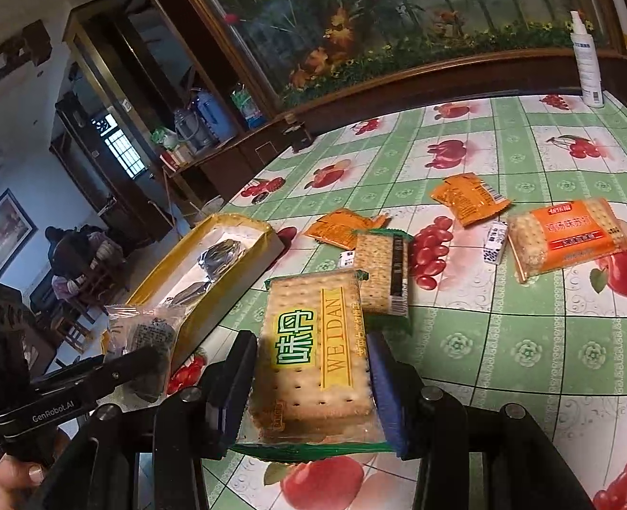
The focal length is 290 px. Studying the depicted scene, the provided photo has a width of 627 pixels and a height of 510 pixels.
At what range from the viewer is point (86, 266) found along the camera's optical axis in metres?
2.444

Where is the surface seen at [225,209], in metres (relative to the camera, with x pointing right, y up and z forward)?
(-0.181, 0.095, 0.580)

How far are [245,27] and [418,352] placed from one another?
5.364ft

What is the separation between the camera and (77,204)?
3.634 m

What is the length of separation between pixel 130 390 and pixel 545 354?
28.9 cm

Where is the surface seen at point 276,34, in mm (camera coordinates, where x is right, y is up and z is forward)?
(-175, 1088, 1142)

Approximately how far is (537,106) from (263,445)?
58.2 cm

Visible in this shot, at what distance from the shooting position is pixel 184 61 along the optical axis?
10.623ft

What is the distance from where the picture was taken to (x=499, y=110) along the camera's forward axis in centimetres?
39.3

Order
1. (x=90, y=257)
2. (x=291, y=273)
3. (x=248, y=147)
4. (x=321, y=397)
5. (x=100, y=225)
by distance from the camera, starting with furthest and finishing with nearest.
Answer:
(x=100, y=225), (x=90, y=257), (x=248, y=147), (x=291, y=273), (x=321, y=397)

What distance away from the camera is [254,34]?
46.42 inches

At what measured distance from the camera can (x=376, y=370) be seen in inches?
3.57

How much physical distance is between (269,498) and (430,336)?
0.539 feet

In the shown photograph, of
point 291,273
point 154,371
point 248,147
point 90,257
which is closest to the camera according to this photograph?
point 154,371

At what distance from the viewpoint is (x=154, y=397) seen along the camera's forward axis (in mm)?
173

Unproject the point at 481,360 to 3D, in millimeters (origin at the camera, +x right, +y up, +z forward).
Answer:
(111, -69, 162)

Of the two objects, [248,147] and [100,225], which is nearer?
[248,147]

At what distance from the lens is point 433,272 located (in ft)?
0.774

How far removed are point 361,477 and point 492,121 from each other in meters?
0.499

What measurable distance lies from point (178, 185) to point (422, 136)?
86.67 inches

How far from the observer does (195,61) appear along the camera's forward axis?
1326 mm

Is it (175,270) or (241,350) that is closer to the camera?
(241,350)

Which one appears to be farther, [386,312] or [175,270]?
[175,270]
